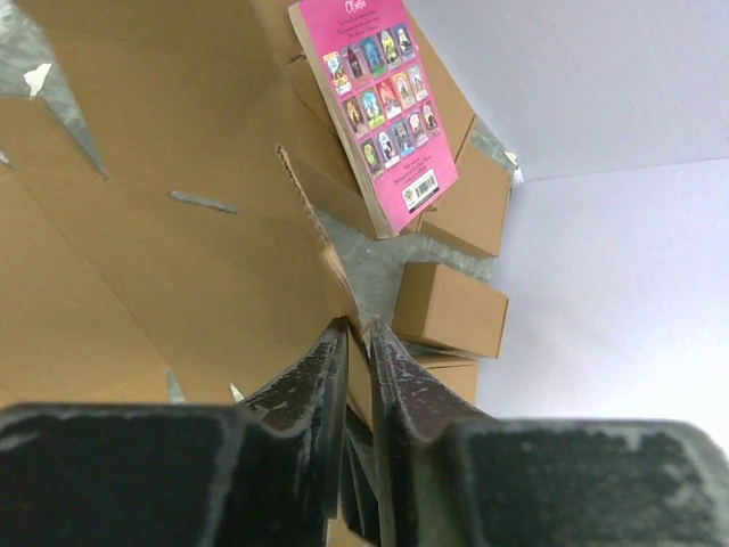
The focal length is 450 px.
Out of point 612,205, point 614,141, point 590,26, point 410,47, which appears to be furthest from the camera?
point 612,205

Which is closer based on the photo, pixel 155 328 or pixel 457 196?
pixel 155 328

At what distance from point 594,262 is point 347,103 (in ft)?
1.57

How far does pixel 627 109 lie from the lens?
1.875 ft

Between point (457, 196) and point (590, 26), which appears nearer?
point (590, 26)

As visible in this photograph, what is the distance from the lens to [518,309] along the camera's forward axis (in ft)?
2.33

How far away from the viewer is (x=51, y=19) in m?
0.31

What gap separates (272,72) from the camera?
361mm

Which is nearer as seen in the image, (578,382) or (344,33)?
(344,33)

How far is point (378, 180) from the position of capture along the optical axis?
388mm

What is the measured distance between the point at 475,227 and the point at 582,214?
0.21 m

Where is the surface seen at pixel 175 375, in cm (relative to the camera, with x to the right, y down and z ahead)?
(-14.4, 7.6, 34.2)

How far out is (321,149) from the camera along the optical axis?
392 millimetres

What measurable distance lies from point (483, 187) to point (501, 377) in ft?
0.96

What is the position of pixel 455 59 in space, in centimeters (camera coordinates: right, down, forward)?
(12.2, -28.9, 59.1)

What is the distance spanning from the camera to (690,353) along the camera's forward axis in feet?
1.77

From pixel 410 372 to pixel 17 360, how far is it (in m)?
0.29

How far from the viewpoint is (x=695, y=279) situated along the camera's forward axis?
0.56 metres

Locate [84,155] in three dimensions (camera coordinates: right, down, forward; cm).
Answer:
(-20.3, -8.8, 32.2)

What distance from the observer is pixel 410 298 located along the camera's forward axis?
546mm

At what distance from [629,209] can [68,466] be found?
2.476ft

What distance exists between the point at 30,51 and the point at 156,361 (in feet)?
0.75

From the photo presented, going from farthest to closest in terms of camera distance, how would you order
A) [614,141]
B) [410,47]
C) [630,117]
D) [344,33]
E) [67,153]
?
[614,141]
[630,117]
[410,47]
[344,33]
[67,153]
